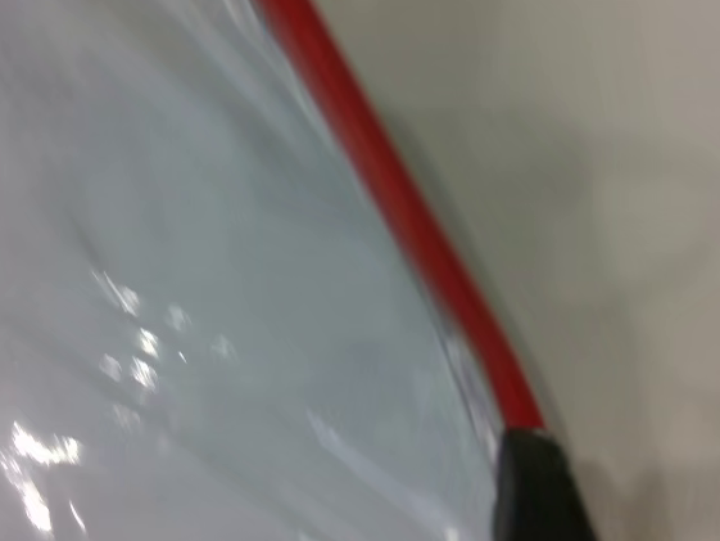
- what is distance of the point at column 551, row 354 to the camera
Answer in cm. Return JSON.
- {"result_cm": 20.3}
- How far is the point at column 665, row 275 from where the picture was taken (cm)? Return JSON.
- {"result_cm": 20.0}
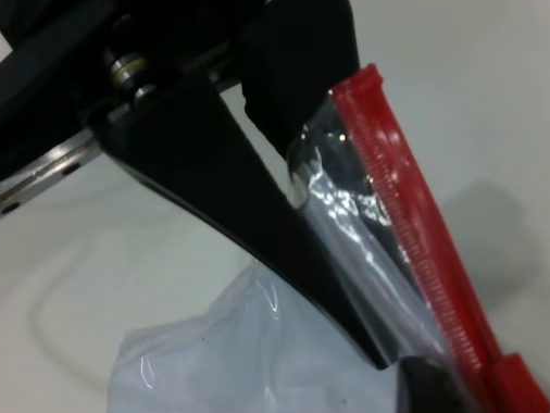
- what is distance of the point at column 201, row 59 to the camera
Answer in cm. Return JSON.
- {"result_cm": 14.8}
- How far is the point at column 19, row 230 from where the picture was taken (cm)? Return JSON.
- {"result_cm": 35.9}
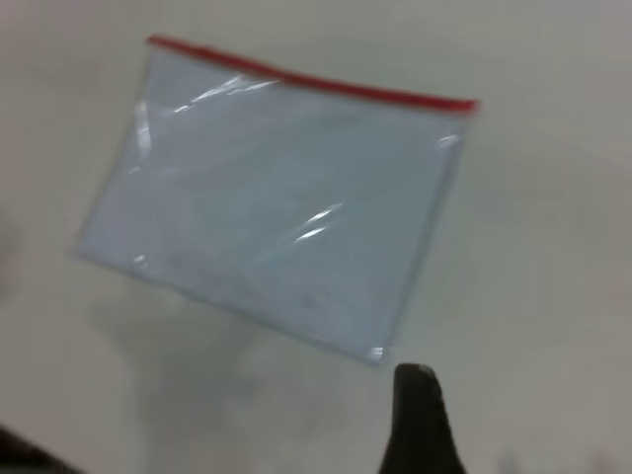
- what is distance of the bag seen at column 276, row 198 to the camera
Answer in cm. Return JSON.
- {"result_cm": 51.9}
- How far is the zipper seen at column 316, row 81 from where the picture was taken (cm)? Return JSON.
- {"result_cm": 55.1}
